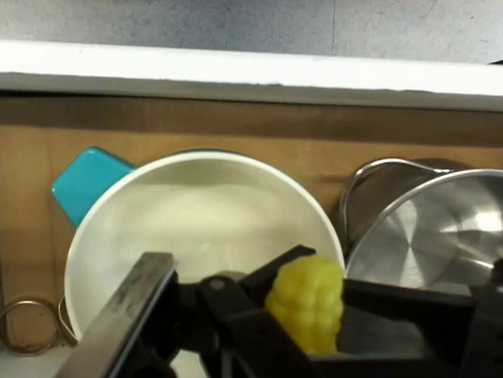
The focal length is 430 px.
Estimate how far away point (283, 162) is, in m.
0.246
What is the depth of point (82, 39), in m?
0.678
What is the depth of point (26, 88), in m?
0.219
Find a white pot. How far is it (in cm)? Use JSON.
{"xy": [200, 201], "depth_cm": 24.6}
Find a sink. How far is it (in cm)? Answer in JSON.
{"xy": [235, 67], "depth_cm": 16.5}
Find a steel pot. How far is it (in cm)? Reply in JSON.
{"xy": [423, 235], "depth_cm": 25.1}
